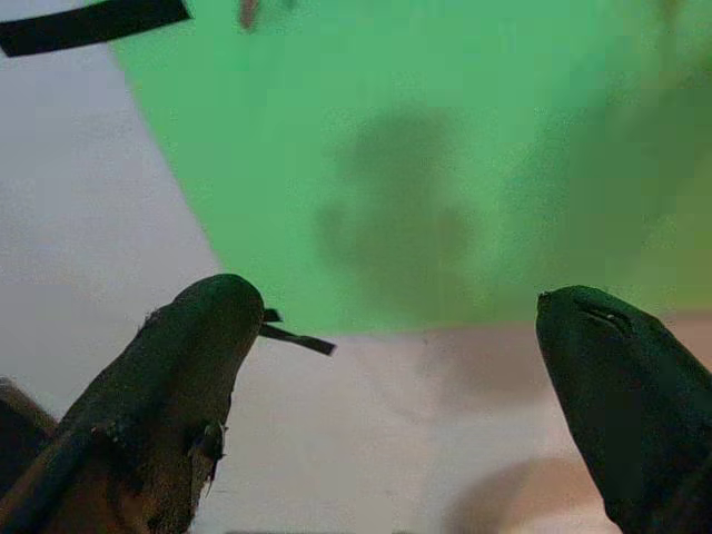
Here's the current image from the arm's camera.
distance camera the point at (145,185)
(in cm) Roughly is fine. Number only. 31
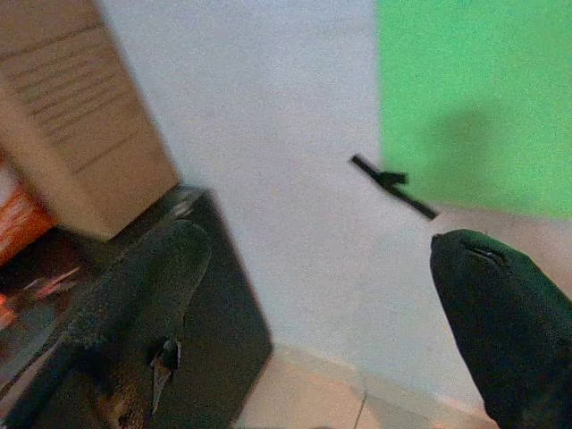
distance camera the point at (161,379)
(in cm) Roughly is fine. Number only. 7
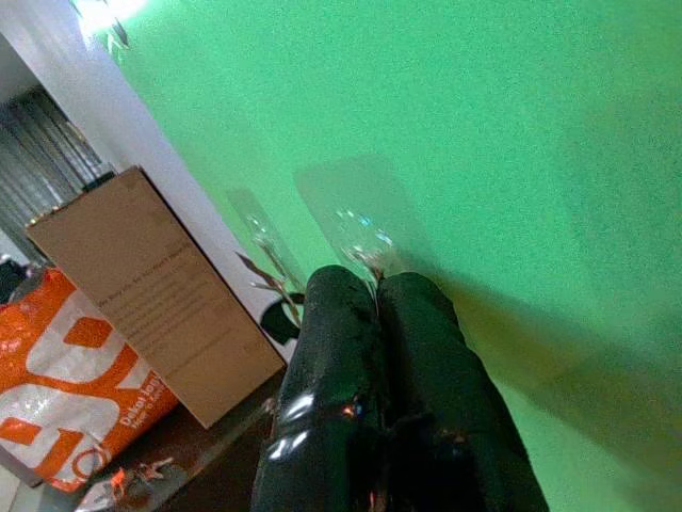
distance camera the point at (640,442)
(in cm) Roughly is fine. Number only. 7
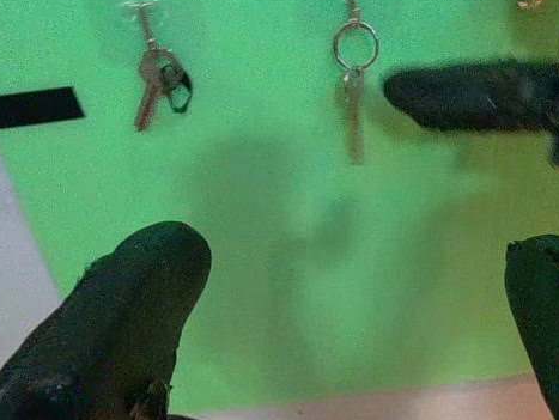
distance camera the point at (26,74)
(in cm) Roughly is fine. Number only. 26
